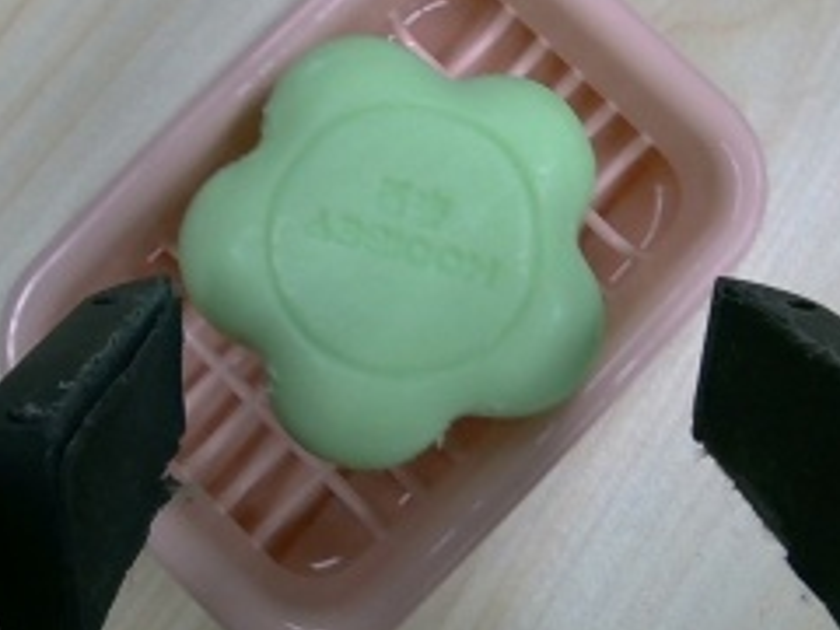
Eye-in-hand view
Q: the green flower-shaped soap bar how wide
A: About 6.3cm.
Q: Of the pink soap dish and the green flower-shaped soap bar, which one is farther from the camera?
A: The pink soap dish.
